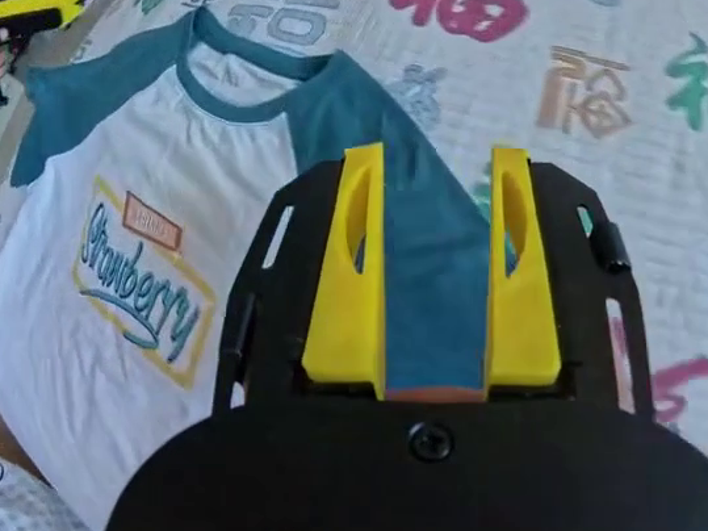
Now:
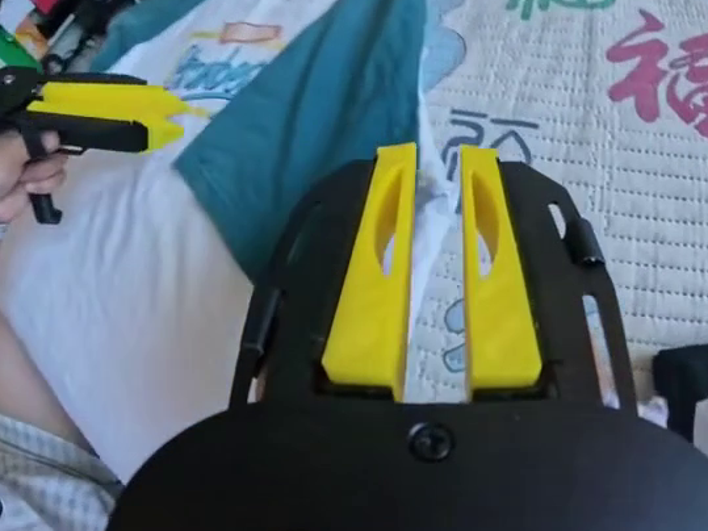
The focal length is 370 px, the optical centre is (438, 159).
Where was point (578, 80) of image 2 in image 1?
hidden
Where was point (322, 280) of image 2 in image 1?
on the gripper
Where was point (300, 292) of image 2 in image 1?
on the gripper
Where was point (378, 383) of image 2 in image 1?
on the gripper
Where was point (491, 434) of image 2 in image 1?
on the gripper
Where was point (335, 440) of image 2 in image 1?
on the gripper
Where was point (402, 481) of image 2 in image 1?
on the gripper
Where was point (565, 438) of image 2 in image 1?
on the gripper
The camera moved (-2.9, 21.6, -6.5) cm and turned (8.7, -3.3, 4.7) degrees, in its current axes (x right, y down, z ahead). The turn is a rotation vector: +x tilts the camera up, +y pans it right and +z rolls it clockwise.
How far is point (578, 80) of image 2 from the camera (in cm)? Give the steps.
In image 1: hidden, so can't triangulate
Depth ≈ 21.5 cm
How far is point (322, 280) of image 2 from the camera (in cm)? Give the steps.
In image 1: it moves with the camera, so can't triangulate
Depth ≈ 7.4 cm
